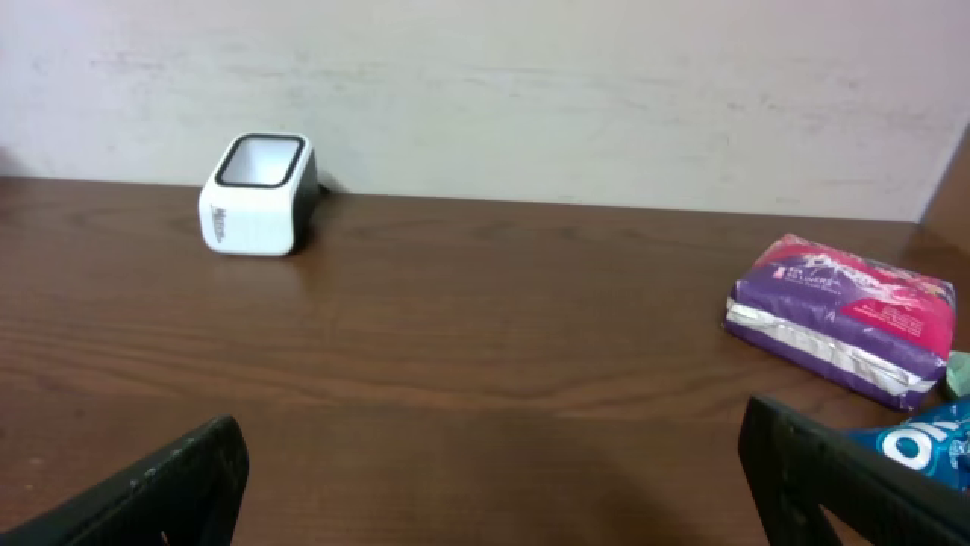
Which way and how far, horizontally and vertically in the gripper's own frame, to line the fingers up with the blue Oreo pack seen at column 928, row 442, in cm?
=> The gripper should go 24.6 centimeters right and 12.6 centimeters down.
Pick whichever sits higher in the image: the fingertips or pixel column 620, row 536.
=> The fingertips are higher in the image.
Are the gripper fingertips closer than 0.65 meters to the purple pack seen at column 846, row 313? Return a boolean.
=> True
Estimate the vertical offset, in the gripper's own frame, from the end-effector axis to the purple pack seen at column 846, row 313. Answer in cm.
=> The TCP, moving up or down in the gripper's frame to center on the purple pack seen at column 846, row 313, needs to go 9.6 centimeters down.
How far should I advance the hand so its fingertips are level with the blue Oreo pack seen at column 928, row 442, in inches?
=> Around 5.3 inches to go.
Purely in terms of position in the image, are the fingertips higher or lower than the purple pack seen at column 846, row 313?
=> In the image, the fingertips appear lower than the purple pack seen at column 846, row 313.
